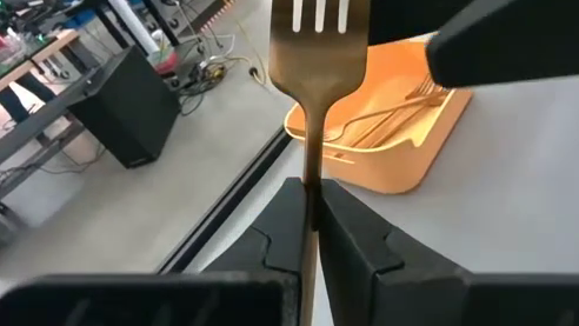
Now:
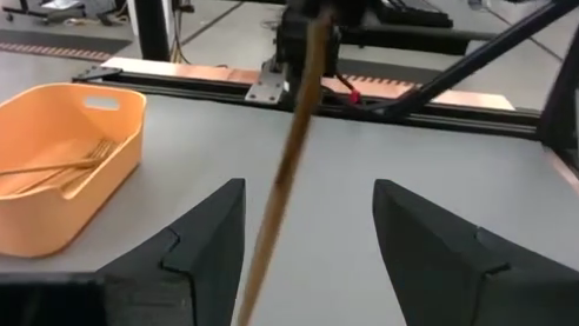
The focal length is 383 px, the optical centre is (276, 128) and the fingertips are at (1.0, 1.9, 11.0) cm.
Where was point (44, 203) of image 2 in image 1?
[402, 152]
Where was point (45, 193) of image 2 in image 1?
[402, 144]
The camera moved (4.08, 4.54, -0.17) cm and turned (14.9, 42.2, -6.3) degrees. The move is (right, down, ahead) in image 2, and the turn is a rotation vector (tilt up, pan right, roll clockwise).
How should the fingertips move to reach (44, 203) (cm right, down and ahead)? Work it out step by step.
Match in image 1: (402, 152)
Lens distortion: small
Corrected for the turn = (402, 152) rotated by (-14.9, -42.2, 6.3) degrees = (93, 262)
Shift in y = 262 - 203 = 59 px
Pixels from centre = 262 - 128 = 134 px
Depth = (focal length * move down - pixels from centre * move ahead) / shift = (383 * 4.54 - 134 * (-0.17)) / 59 = (1738.82 - (-22.78)) / 59 = 1761.6 / 59 = 29.9 cm
Right of the camera ~ -18.4 cm
Down from the camera ~ 5.9 cm
From the fingertips = (right, down, depth) - fingertips = (-18.4, 5.9, 29.9) - (1.0, 1.9, 11.0) = (-19.4, 4.0, 18.9) cm
Would the fingertips close on that exact spot? no
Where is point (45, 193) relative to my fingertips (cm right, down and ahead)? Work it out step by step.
Match in image 1: (402, 144)
Lens distortion: small
Corrected for the turn = (402, 144) rotated by (-14.9, -42.2, 6.3) degrees = (94, 253)
Shift in y = 253 - 193 = 60 px
Pixels from centre = 253 - 128 = 125 px
Depth = (focal length * move down - pixels from centre * move ahead) / shift = (383 * 4.54 - 125 * (-0.17)) / 60 = (1738.82 - (-21.25)) / 60 = 1760.07 / 60 = 29.3 cm
Right of the camera ~ -17.9 cm
Down from the camera ~ 5.1 cm
From the fingertips = (right, down, depth) - fingertips = (-17.9, 5.1, 29.3) - (1.0, 1.9, 11.0) = (-18.9, 3.2, 18.3) cm
Would the fingertips close on that exact spot? no
